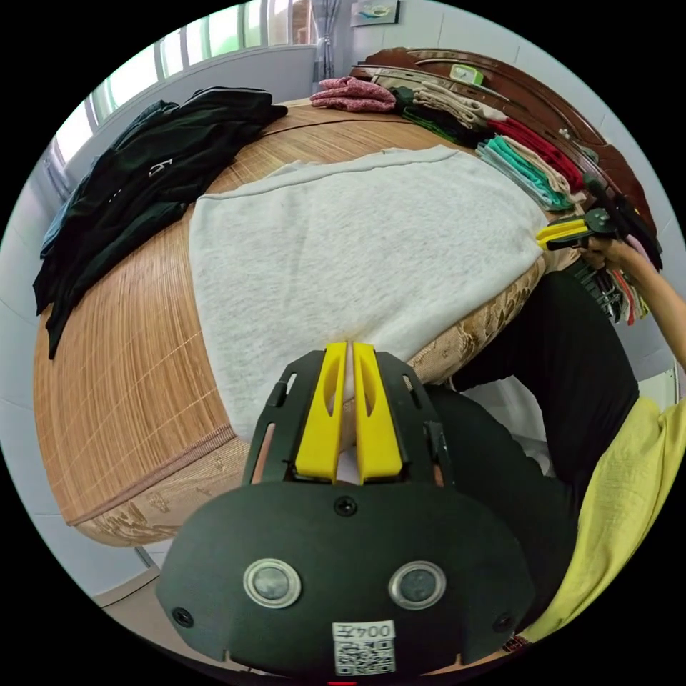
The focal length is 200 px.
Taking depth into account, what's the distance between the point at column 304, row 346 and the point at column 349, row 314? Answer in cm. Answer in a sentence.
The point at column 304, row 346 and the point at column 349, row 314 are 6.5 cm apart.

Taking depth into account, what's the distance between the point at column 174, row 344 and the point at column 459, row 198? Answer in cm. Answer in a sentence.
The point at column 174, row 344 and the point at column 459, row 198 are 58.9 cm apart.

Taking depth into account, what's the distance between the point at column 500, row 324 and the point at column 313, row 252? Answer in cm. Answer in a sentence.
The point at column 500, row 324 and the point at column 313, row 252 are 37.1 cm apart.

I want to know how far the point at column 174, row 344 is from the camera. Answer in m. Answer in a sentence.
The point at column 174, row 344 lies at roughly 0.239 m from the camera.

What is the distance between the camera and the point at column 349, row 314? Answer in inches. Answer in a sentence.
The depth of the point at column 349, row 314 is 9.0 in.

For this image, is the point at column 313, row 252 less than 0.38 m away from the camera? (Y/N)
Y.

